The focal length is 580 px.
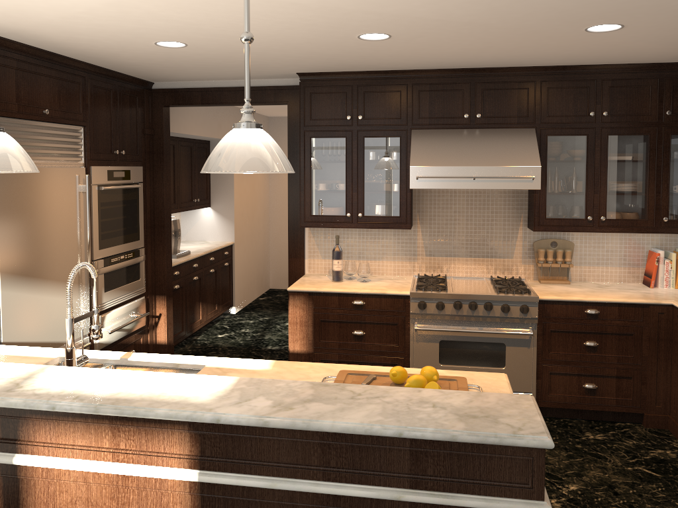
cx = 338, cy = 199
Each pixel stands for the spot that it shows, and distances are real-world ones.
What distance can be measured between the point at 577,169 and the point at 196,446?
358 centimetres

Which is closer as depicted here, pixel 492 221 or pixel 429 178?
pixel 429 178

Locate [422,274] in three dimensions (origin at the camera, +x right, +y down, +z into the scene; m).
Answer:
(0.71, 0.64, 4.93)

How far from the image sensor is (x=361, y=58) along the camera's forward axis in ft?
13.4

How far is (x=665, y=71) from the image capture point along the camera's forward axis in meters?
4.27

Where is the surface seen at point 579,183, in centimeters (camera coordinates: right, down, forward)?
(182, -12, 441)

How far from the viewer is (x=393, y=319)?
438 centimetres

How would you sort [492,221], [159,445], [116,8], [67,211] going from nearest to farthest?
1. [159,445]
2. [116,8]
3. [67,211]
4. [492,221]

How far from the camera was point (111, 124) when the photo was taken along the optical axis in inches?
181

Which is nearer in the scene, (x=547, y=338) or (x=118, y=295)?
(x=547, y=338)

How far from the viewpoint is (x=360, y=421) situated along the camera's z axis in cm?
169

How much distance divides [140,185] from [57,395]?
10.7ft

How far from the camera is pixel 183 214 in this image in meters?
7.37

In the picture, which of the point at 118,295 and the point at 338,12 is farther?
the point at 118,295

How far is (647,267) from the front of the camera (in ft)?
15.0

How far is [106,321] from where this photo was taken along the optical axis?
14.8 ft

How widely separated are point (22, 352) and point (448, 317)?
8.98ft

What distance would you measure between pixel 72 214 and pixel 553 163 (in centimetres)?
354

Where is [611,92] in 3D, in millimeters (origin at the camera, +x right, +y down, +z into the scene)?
(2024, -787, 4342)

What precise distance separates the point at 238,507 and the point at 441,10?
2.28 meters

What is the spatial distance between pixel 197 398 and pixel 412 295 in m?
2.61

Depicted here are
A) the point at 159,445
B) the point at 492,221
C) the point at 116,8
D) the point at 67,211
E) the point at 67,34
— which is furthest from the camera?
the point at 492,221

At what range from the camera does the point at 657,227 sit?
4330mm
